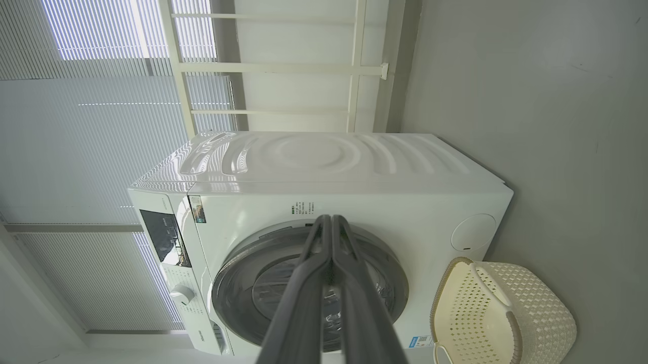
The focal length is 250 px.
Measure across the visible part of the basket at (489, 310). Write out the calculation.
Physical size ≈ 26.6 cm
Edge pixels: (431, 310), (568, 310)
Size in the image = 568 − 431 = 137 px
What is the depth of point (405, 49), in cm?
100.4
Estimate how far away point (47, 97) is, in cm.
122.4
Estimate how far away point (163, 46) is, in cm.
114.9
